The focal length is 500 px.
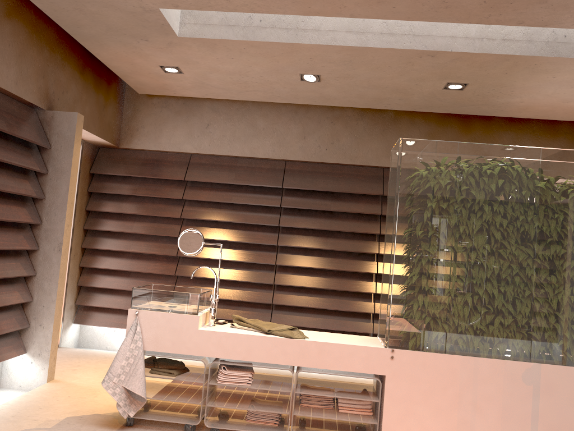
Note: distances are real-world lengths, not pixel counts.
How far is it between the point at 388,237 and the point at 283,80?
70.6 inches

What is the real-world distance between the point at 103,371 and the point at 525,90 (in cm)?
403

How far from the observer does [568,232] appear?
9.09ft

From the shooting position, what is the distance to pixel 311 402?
116 inches

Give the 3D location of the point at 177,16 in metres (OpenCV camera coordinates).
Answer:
(-0.74, -1.35, 3.37)

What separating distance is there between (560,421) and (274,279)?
2.80 metres

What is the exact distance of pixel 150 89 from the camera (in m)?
4.70

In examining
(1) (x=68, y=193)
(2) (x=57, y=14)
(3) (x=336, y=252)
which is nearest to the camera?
(2) (x=57, y=14)

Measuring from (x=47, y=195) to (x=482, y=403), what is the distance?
3.25 metres

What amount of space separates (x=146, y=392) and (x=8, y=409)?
2.85 feet

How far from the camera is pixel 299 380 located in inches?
121

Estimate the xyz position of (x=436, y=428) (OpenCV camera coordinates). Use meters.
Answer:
(0.83, 1.18, 2.75)

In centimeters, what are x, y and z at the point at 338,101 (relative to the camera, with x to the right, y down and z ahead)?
(48, -105, 458)

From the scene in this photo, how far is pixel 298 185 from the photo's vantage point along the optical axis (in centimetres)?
488

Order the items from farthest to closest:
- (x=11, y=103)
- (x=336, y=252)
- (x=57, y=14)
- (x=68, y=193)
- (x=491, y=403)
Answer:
1. (x=336, y=252)
2. (x=68, y=193)
3. (x=11, y=103)
4. (x=57, y=14)
5. (x=491, y=403)

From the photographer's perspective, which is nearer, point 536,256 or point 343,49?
point 536,256

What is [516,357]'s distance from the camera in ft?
8.99

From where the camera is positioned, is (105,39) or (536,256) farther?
(105,39)

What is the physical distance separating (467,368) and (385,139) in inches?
106

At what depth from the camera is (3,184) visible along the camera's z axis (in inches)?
128

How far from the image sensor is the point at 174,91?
15.4 feet

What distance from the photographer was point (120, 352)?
2820 mm

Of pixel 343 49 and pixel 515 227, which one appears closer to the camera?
pixel 515 227
